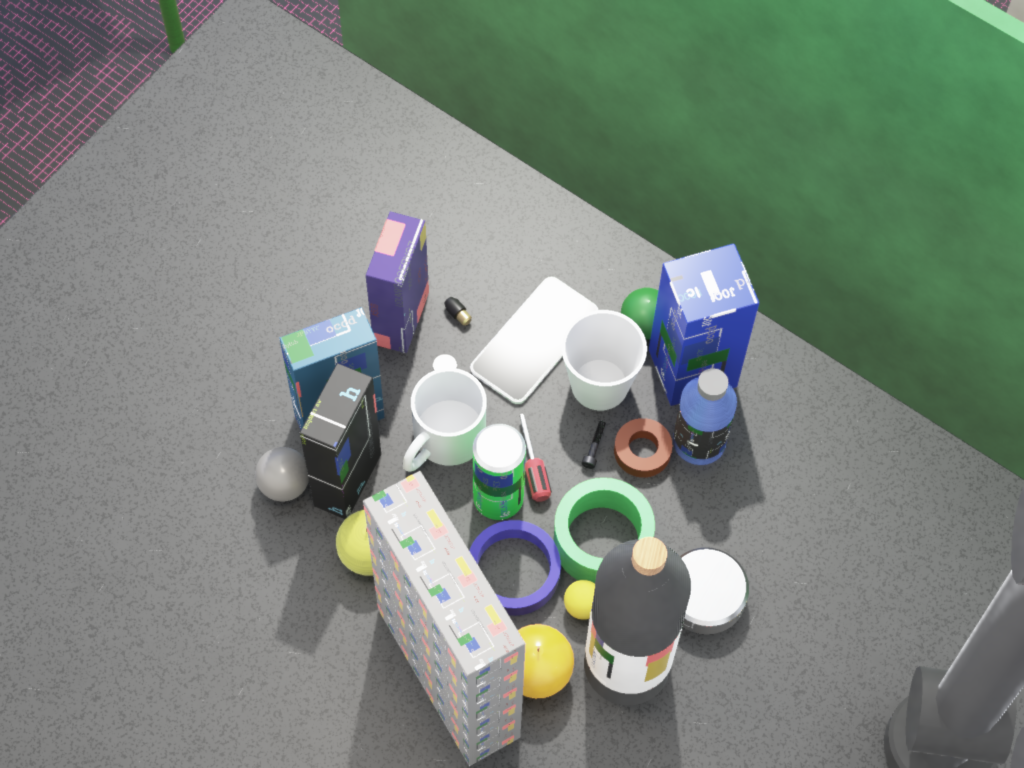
<question>How far is the ball at pixel x=282, y=474 from where the picture was taken? Measure in meters. Number only.</question>
<answer>2.06</answer>
<question>Between the box at pixel x=341, y=441 and the bolt at pixel x=590, y=458, what's the distance? Measure in meters. Number only.</question>
<answer>0.30</answer>
<question>Please compute the straight-line distance between the cup at pixel x=602, y=357 and the ball at pixel x=282, y=474. Measure in meters. Number only.</question>
<answer>0.37</answer>
<question>Tell me how far into the scene the bolt at pixel x=590, y=458 sits, measured from the camera. Measure in meters. Number only.</question>
<answer>2.12</answer>
